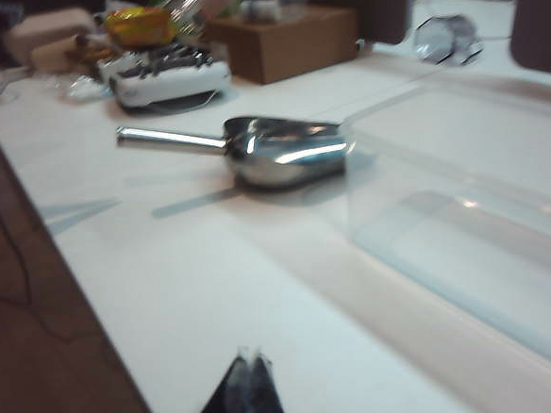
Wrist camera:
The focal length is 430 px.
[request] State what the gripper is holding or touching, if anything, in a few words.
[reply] Nothing
[request] Would you say pixel x=255, y=281 is behind pixel x=408, y=153, depth-wise, from the camera's view?
[reply] Yep.
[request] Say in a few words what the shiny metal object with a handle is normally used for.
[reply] Scooping up loose dry goods
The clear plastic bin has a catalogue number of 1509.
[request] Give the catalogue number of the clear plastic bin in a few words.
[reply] 1509
[request] camera to the box at pixel x=470, y=221 distance pls
Use cm.
[reply] 36.3
[request] Give me the difference in range between pixel x=49, y=30 and pixel x=101, y=273, the first being farther. Use cm.
[reply] 52.4
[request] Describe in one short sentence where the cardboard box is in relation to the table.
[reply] The cardboard box is on the white table.
